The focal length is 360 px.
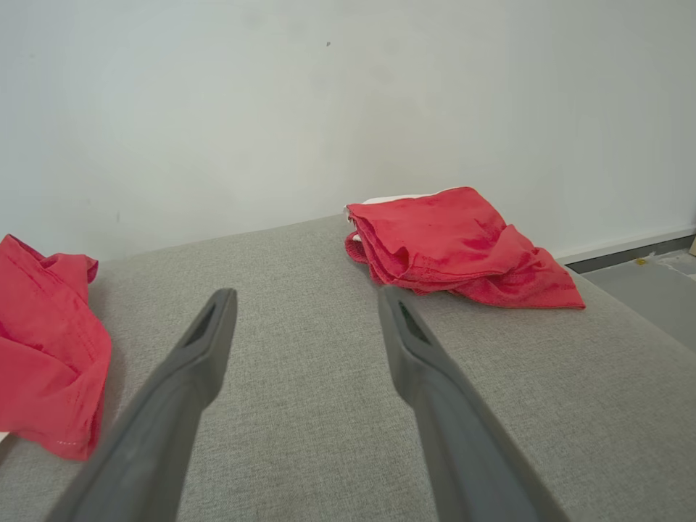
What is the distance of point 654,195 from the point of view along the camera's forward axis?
85.8 cm

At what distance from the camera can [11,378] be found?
20.0 cm

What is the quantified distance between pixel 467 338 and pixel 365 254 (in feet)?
0.336

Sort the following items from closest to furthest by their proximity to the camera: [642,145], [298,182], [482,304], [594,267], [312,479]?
[312,479]
[482,304]
[298,182]
[642,145]
[594,267]

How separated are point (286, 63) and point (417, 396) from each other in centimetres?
55.7

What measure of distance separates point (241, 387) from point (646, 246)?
3.642 feet

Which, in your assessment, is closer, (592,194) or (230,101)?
(230,101)

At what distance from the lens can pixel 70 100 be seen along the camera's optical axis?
462mm

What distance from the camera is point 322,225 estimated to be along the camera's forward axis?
17.50 inches

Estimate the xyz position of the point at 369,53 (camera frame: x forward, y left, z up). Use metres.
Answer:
(0.546, -0.032, 0.319)

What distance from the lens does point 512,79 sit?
62.7cm

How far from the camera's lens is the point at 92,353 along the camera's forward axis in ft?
0.756

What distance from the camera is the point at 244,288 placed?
0.318m

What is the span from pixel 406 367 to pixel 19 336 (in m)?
0.282

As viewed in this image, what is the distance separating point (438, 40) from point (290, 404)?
1.920ft

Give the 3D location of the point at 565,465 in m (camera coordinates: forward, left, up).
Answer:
(0.187, -0.111, -0.104)

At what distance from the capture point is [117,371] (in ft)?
0.778

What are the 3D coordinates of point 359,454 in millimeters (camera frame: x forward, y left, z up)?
(191, -6, -103)

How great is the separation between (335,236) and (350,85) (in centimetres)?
29.3

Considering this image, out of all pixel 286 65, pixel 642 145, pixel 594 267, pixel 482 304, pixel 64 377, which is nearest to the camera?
pixel 64 377

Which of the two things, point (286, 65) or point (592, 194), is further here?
point (592, 194)

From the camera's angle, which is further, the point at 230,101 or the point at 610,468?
the point at 230,101

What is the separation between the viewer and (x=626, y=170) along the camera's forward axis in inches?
31.38
